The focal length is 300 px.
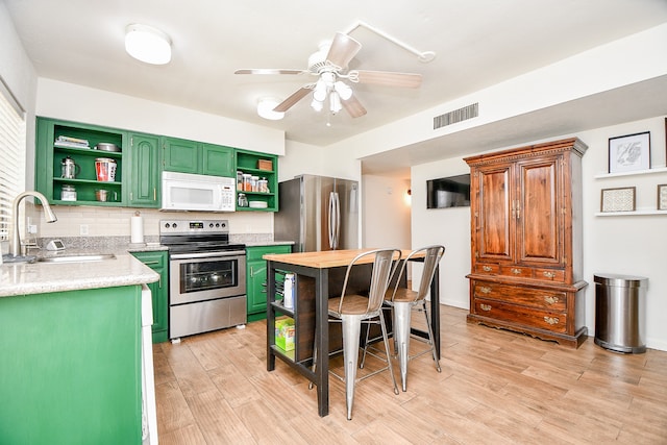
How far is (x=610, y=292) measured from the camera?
2.86 metres

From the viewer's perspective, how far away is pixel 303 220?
157 inches

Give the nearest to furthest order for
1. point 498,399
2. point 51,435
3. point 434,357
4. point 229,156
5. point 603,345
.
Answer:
1. point 51,435
2. point 498,399
3. point 434,357
4. point 603,345
5. point 229,156

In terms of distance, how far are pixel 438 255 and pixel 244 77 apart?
93.7 inches

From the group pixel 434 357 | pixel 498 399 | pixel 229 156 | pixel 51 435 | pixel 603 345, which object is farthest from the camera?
pixel 229 156

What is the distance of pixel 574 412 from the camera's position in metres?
1.87

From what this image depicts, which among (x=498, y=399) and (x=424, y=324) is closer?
(x=498, y=399)

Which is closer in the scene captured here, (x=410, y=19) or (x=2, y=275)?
(x=2, y=275)

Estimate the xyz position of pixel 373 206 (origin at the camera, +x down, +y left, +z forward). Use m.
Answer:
(-0.32, -0.82, 6.16)

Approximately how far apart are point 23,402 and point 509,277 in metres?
3.77

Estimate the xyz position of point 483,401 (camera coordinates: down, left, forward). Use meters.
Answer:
(1.18, -0.99, 1.99)

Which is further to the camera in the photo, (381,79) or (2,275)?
(381,79)

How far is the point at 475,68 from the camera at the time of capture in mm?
2670

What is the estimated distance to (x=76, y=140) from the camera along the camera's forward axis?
3059 mm

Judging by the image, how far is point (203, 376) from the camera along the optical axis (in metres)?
2.36

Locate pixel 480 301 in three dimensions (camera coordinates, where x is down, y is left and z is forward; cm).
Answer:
(93, -173, 355)

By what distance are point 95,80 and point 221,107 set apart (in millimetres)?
1182

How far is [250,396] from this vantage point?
2.08m

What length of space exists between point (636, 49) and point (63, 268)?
3.88m

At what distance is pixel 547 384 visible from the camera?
2207mm

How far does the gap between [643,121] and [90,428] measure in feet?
15.3

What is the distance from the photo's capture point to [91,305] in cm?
115

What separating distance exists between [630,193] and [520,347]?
1873 mm
